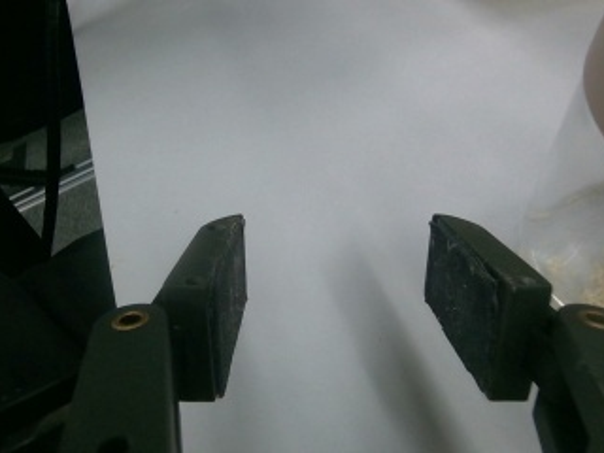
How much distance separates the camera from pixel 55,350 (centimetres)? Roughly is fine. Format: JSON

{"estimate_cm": 22}

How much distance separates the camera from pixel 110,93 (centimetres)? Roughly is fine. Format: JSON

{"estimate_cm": 26}

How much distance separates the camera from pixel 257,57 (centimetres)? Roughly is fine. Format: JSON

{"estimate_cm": 24}

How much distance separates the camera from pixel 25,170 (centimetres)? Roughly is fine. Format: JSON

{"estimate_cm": 123}

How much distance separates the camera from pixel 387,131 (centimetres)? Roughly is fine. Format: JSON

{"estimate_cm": 19}

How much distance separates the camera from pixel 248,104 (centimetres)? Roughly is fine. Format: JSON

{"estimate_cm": 22}

